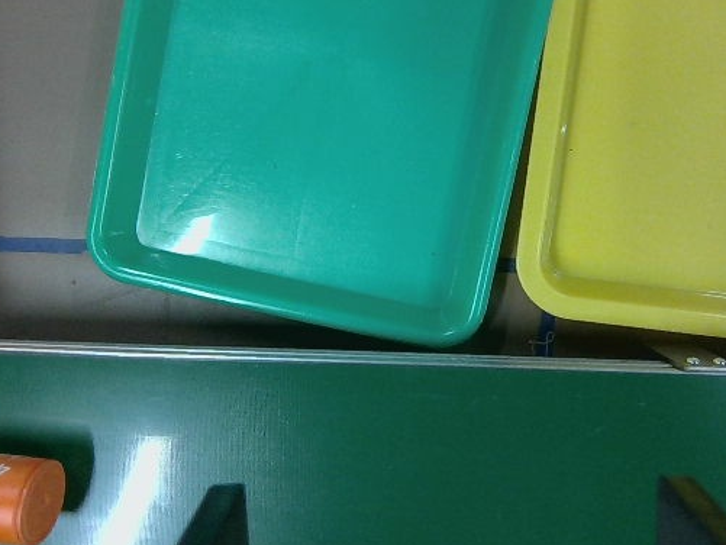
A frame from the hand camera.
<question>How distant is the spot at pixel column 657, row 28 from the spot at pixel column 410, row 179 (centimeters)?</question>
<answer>17.8 cm</answer>
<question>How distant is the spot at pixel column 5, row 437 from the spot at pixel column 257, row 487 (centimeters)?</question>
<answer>14.6 cm</answer>
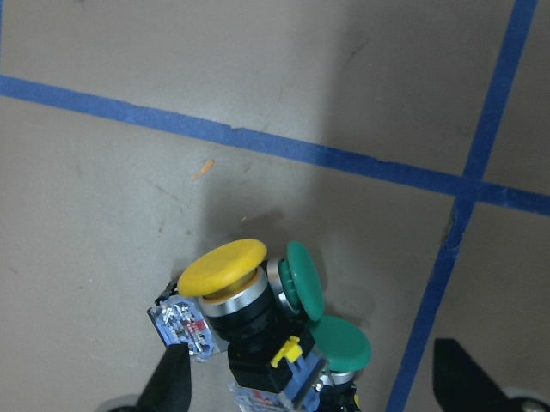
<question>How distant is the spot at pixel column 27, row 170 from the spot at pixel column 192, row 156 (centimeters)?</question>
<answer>8.6 cm</answer>
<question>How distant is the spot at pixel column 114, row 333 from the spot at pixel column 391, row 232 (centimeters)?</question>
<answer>16.1 cm</answer>
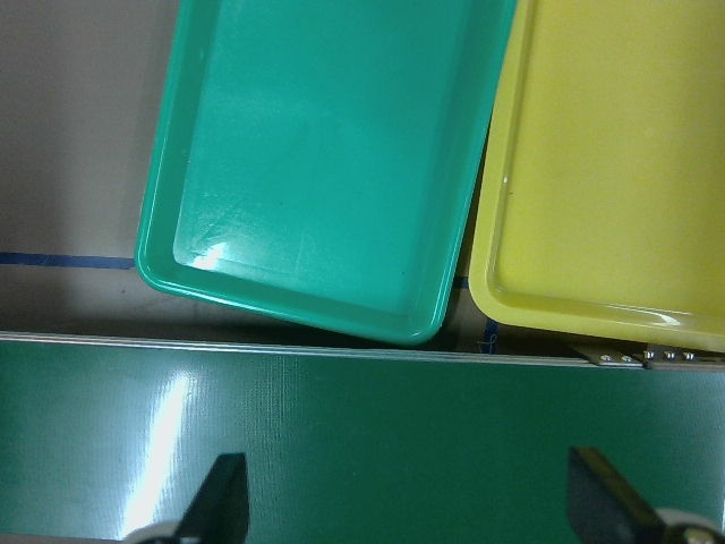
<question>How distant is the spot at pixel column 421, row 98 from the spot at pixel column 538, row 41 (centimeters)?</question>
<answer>10.2 cm</answer>
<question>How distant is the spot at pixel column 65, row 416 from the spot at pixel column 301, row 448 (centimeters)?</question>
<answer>17.4 cm</answer>
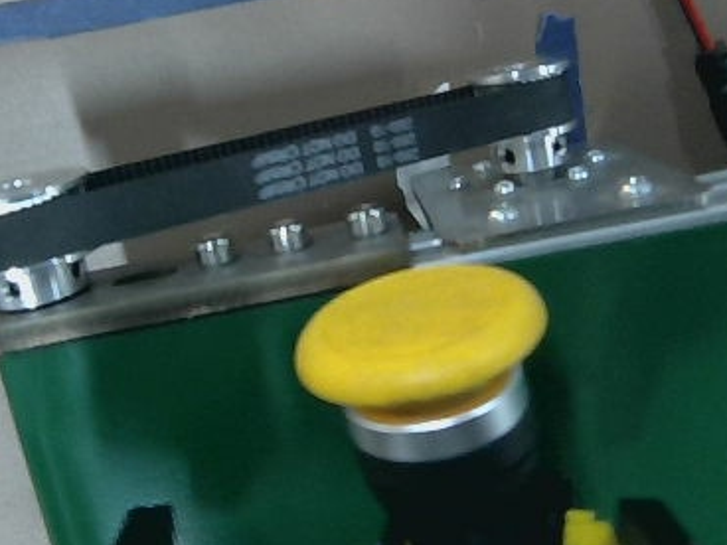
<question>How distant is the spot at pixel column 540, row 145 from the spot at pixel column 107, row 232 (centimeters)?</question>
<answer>8.7 cm</answer>
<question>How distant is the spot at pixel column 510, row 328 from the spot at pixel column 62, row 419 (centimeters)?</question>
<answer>8.2 cm</answer>
